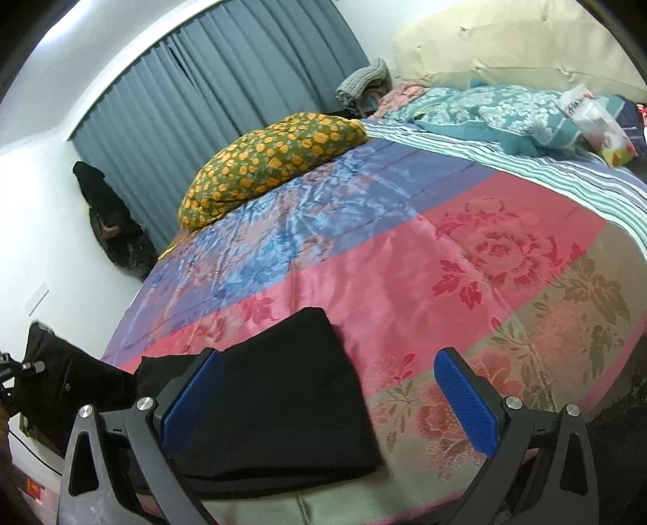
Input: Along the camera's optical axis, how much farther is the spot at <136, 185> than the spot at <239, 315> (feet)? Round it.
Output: ~5 feet.
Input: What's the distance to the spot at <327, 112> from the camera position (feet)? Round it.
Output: ~7 feet.
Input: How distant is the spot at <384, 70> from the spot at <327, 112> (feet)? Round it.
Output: ~2 feet.
